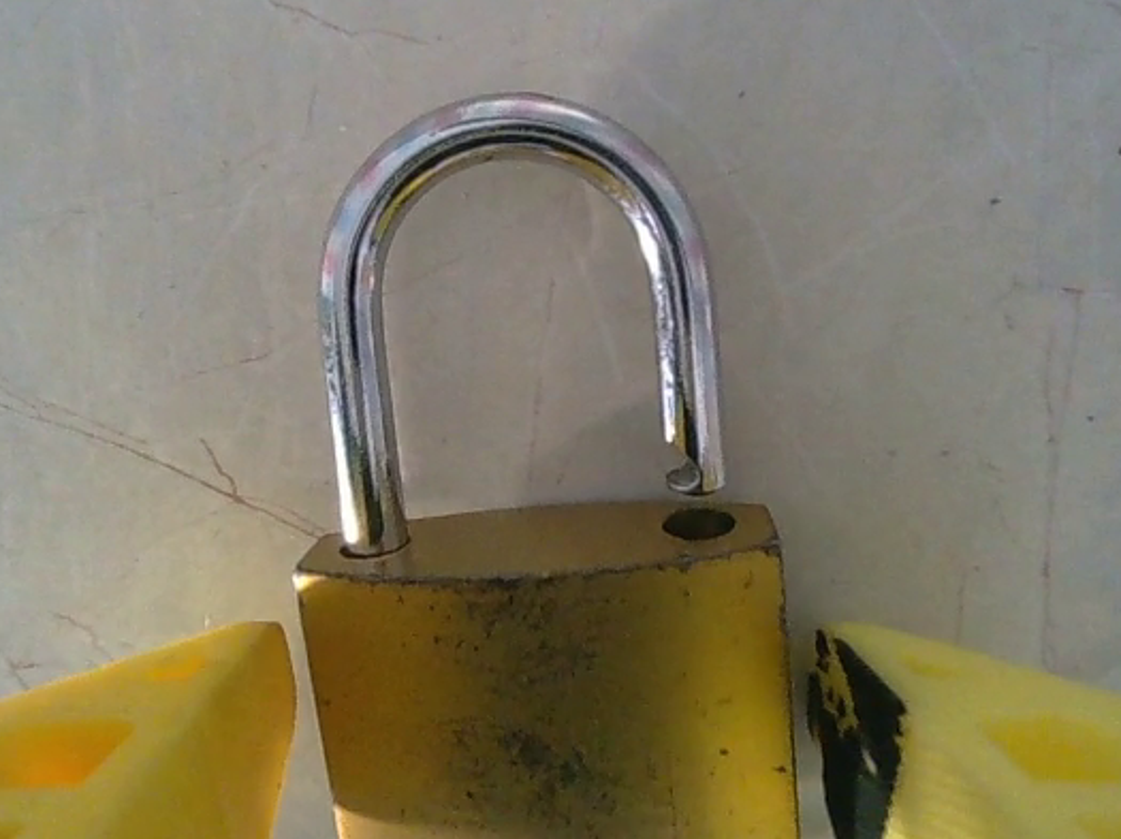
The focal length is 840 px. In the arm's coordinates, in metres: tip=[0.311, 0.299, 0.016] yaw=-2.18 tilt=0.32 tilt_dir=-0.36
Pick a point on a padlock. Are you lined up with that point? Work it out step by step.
Padlock: pixel (547, 692)
Where the gripper would land: (550, 667)
Offset right in the picture: about 0.001 m
Offset up in the picture: about 0.007 m (measured in the arm's xy plane; from this camera angle, the point appears below the landing spot)
Picture right, in the arm's axes = (cos(yaw), sin(yaw)) = (cos(-2.18), sin(-2.18)) = (-0.572, -0.820)
Picture up, in the arm's axes = (-sin(yaw), cos(yaw)) = (0.820, -0.572)
Move = offset right * picture right + offset up * picture up = 0.001 * (-0.572, -0.820) + 0.007 * (0.820, -0.572) = (0.005, -0.005) m
Goal = tip + move = (0.311, 0.299) + (0.005, -0.005) = (0.316, 0.294) m
Distance to move = sqrt(0.005^2 + (-0.005)^2) = 0.007 m
Lined up (within 0.02 m)? 0.007 < 0.02, so yes
